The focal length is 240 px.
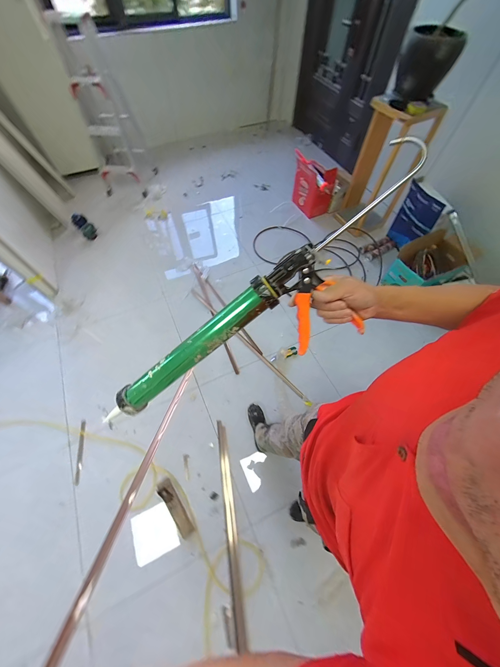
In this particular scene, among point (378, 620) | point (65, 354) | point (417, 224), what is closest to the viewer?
point (378, 620)

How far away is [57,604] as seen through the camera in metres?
1.111

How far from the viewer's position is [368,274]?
86.92 inches

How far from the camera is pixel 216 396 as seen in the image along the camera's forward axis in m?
1.561

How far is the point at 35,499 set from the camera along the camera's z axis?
129.8cm

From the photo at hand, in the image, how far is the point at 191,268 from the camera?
208.0cm

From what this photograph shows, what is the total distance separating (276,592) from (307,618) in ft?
0.489

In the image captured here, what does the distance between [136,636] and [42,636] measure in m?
0.415

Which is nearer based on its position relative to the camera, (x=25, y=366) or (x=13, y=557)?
(x=13, y=557)

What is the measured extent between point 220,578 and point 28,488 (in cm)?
113.1

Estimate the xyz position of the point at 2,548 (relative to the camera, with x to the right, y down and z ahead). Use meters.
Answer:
(-1.220, 1.059, 1.196)

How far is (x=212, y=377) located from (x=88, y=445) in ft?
2.659

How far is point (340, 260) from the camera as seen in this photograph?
7.181 ft

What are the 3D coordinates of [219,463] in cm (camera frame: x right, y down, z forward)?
(-17.6, 74.0, 137.9)

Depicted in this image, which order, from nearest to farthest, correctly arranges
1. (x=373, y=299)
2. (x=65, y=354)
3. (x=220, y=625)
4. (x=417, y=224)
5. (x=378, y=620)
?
(x=378, y=620) → (x=373, y=299) → (x=220, y=625) → (x=65, y=354) → (x=417, y=224)

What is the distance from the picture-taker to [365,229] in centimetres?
231.8

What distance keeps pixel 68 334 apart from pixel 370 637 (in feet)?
7.178

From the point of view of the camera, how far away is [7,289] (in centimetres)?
206.0

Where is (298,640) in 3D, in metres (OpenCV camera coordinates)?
(0.207, 1.299, 1.027)

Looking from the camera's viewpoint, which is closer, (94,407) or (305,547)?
(305,547)

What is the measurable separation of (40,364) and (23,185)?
1485 millimetres

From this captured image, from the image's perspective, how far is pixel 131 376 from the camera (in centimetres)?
173.9

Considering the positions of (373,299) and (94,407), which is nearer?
(373,299)
